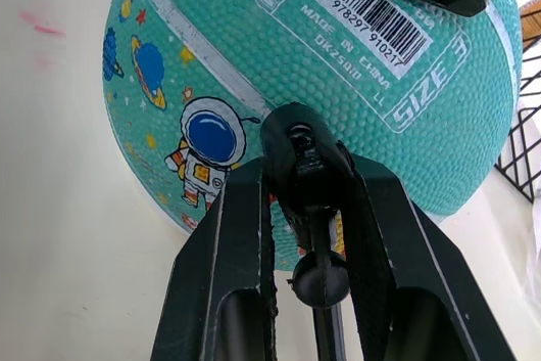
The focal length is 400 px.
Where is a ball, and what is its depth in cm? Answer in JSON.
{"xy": [243, 15], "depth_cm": 10.0}
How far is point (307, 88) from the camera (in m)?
0.098
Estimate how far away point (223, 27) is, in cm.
10.2
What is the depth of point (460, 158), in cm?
11.6
